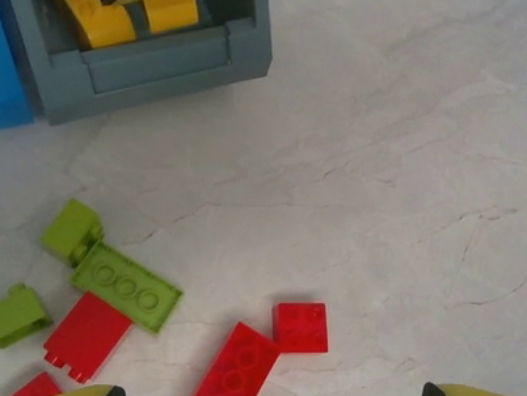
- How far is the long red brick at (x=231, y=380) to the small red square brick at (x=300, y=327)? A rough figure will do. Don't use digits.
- two inches
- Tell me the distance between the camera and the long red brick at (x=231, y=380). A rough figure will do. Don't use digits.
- twelve inches
